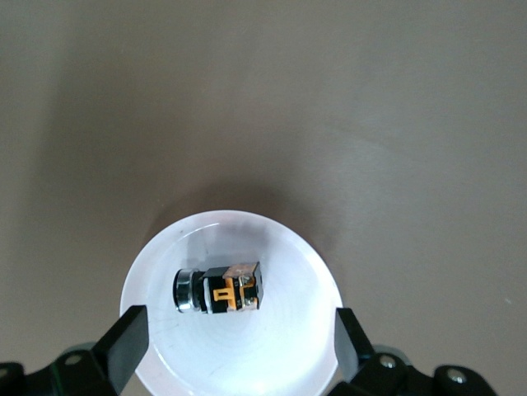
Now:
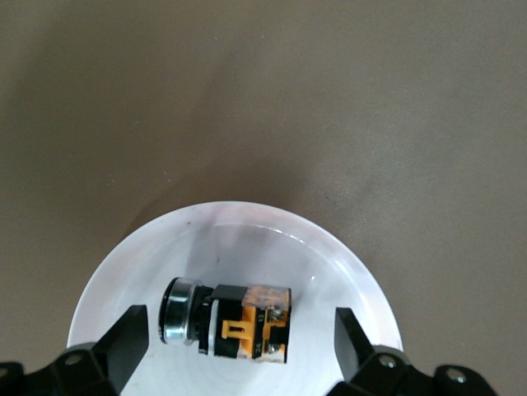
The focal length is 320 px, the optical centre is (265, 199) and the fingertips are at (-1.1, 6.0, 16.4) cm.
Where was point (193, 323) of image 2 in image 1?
[195, 296]
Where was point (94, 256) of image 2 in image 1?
[123, 266]
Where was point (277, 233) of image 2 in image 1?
[243, 226]
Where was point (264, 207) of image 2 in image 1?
[230, 211]
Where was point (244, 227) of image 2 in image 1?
[220, 226]
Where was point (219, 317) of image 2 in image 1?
[210, 288]
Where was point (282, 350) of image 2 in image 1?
[255, 301]
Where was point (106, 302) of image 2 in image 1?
[139, 295]
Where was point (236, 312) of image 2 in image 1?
[220, 283]
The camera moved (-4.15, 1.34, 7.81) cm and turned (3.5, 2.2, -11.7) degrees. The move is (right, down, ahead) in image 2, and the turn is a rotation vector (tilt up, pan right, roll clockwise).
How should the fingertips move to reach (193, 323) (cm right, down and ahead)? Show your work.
Same point in image 1: (195, 296)
Lens distortion: small
Corrected for the turn = (195, 296) rotated by (-3.5, -2.2, 11.7) degrees = (160, 301)
Shift in x = 160 − 193 = -33 px
Pixels from centre = 160 − 265 = -105 px
Depth = (focal length × move right − pixels from centre × move ahead) / shift = (320 × (-4.15) − (-105) × 7.81) / (-33) = (-1328 − (-820.05)) / (-33) = -507.95 / (-33) = 15.4 cm
Right of the camera = (x − centre x) × depth / focal length = (193 − 265) × 15.4 / 320 = -3.5 cm
Down from the camera = (y − centre y) × depth / focal length = (323 − 199) × 15.4 / 320 = 6.0 cm
From the fingertips = (right, down, depth) − fingertips = (-3.5, 6.0, 15.4) − (-1.1, 6.0, 16.4) = (-2.4, 0.0, -1.0) cm
Would closing now pinch that exact spot? maybe
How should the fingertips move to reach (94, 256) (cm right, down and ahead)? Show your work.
Same point in image 1: (123, 266)
Lens distortion: small
Corrected for the turn = (123, 266) rotated by (-3.5, -2.2, 11.7) degrees = (93, 255)
Shift in x = 93 − 94 = -1 px, too small to triangulate
Estimated depth ≈ 20.0 cm
Right of the camera = (x − centre x) × depth / focal length = (94 − 265) × 20.0 / 320 = -10.7 cm
Down from the camera = (y − centre y) × depth / focal length = (256 − 199) × 20.0 / 320 = 3.6 cm
From the fingertips = (right, down, depth) − fingertips = (-10.7, 3.6, 20.0) − (-1.1, 6.0, 16.4) = (-9.6, -2.4, 3.6) cm
Would closing now pinch that exact spot? no
